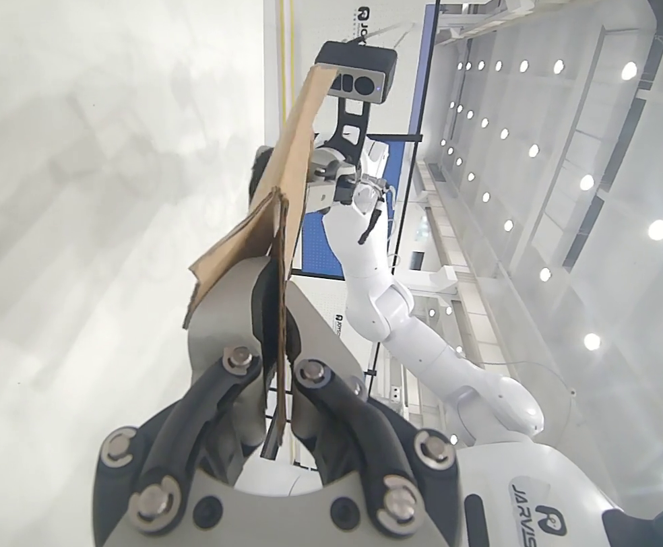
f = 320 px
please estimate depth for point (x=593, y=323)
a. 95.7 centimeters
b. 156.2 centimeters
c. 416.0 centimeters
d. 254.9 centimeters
c. 416.0 centimeters
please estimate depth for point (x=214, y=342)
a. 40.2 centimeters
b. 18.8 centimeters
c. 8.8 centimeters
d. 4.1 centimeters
c. 8.8 centimeters
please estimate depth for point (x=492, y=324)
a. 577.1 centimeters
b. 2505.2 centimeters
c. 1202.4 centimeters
a. 577.1 centimeters
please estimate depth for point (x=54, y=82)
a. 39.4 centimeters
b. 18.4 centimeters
b. 18.4 centimeters
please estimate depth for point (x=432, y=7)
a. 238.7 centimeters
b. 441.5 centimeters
a. 238.7 centimeters
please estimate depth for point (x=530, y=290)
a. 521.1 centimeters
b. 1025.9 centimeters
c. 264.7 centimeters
a. 521.1 centimeters
